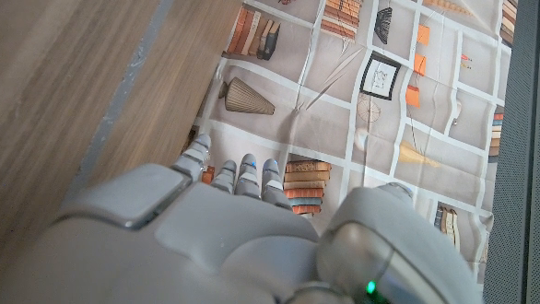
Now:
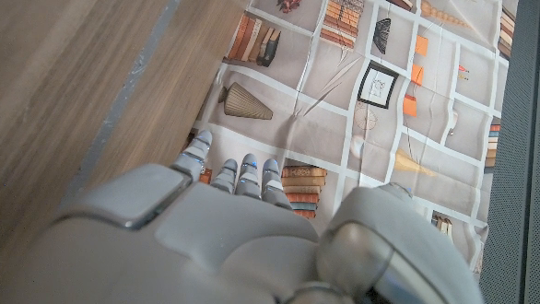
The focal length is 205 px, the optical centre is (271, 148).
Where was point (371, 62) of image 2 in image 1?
[373, 53]
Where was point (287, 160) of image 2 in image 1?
[290, 155]
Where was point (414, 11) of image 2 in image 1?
[415, 0]
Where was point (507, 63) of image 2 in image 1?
[509, 50]
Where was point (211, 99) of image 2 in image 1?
[211, 94]
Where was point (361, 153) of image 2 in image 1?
[365, 146]
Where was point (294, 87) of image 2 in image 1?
[296, 81]
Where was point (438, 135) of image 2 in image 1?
[442, 126]
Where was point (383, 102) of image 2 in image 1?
[386, 94]
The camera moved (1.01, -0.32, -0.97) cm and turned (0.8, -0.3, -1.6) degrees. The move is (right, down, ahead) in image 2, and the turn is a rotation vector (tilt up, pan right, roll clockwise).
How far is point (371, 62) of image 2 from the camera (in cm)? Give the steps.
In image 1: (373, 53)
Lens distortion: small, but non-square pixels can throw off triangulation
Estimated depth ≈ 58.8 cm
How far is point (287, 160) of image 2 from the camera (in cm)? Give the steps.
In image 1: (290, 155)
Lens distortion: small
Corrected for the turn = (290, 155) rotated by (-0.8, 0.3, 1.6) degrees = (291, 158)
Shift in x = 291 - 287 = 4 px, too small to triangulate
Estimated depth ≈ 50.9 cm
